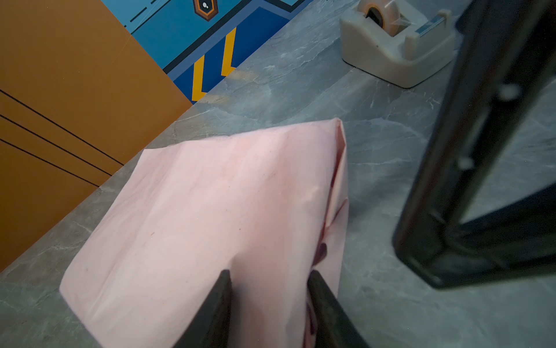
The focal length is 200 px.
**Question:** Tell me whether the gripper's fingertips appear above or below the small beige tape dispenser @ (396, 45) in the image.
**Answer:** below

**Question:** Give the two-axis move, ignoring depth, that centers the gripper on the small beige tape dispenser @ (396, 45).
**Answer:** 5.1 in to the right, 4.1 in up

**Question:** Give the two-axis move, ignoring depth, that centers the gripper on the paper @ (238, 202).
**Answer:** 0.7 in to the left, 0.8 in up

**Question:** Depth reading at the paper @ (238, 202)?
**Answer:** about 4.5 in

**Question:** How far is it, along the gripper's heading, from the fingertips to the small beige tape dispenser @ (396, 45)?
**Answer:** about 6.4 in

